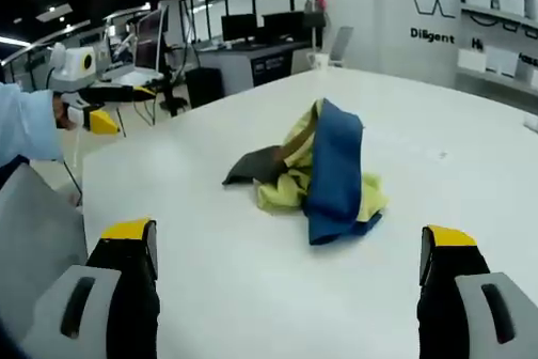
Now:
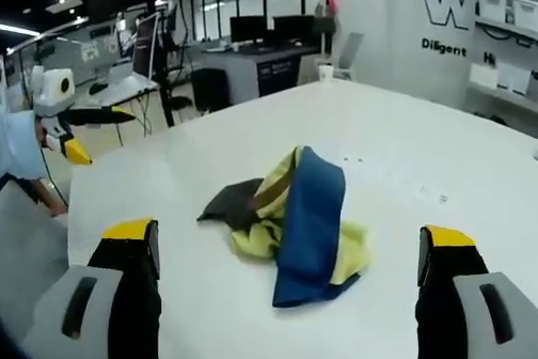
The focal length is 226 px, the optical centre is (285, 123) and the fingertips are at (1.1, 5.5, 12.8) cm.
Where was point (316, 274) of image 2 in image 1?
[344, 210]
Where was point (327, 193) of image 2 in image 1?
[347, 136]
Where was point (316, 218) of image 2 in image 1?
[340, 159]
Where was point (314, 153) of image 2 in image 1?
[332, 104]
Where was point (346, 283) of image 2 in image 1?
[371, 221]
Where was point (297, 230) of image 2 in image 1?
[323, 172]
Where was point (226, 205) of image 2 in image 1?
[250, 167]
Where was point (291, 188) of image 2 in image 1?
[316, 134]
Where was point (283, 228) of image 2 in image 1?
[309, 175]
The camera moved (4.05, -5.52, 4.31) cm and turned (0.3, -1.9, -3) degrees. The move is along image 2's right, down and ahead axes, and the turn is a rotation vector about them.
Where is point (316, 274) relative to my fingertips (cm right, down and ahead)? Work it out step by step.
Match in image 1: (344, 210)
Lens distortion: too large to triangulate
Depth by eye ~ 21.0 cm
Right of the camera ~ 3.4 cm
Down from the camera ~ 16.8 cm
From the fingertips = (right, down, depth) - fingertips = (3.4, 16.8, 21.0) - (1.1, 5.5, 12.8) = (2.3, 11.3, 8.2) cm
Between the fingers? no
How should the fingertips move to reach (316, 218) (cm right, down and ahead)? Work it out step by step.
Match in image 1: (340, 159)
Lens distortion: too large to triangulate
Depth by eye ~ 22.5 cm
Right of the camera ~ 3.3 cm
Down from the camera ~ 10.2 cm
From the fingertips = (right, down, depth) - fingertips = (3.3, 10.2, 22.5) - (1.1, 5.5, 12.8) = (2.2, 4.7, 9.7) cm
Between the fingers? no
